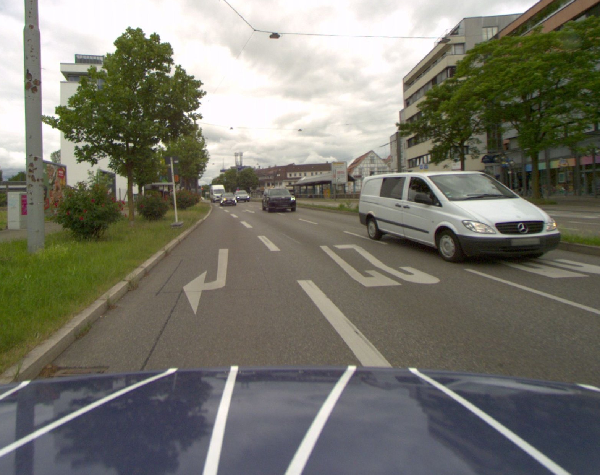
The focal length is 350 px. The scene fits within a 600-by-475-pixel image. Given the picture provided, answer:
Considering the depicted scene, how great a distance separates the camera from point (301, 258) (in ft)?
29.2

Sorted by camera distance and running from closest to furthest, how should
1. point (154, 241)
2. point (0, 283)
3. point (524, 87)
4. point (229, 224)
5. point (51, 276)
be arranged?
point (0, 283)
point (51, 276)
point (154, 241)
point (229, 224)
point (524, 87)

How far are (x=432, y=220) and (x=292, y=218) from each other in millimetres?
12345

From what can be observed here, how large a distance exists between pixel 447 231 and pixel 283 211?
18877mm

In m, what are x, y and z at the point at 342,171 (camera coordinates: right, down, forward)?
(5.42, -9.06, 48.75)

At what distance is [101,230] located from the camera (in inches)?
355

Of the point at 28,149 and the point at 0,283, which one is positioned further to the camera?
the point at 28,149

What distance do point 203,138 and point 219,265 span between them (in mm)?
34748

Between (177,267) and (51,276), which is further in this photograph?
(177,267)

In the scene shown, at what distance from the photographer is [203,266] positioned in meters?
7.79

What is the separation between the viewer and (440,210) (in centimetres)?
818

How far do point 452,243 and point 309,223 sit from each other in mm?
9714

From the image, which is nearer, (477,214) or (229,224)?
(477,214)

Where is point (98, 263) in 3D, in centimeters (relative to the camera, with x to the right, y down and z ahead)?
(-427, 59, 682)

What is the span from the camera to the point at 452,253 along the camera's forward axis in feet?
25.5

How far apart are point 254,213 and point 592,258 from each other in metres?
18.3

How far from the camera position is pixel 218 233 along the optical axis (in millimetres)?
13480

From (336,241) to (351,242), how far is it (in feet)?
1.73

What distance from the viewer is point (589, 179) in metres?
38.2

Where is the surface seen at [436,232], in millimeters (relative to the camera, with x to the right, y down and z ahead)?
(2716, -156, 7882)

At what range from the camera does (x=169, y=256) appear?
8577 millimetres

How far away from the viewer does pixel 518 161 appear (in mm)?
47066

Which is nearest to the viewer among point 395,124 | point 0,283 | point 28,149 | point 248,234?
point 0,283
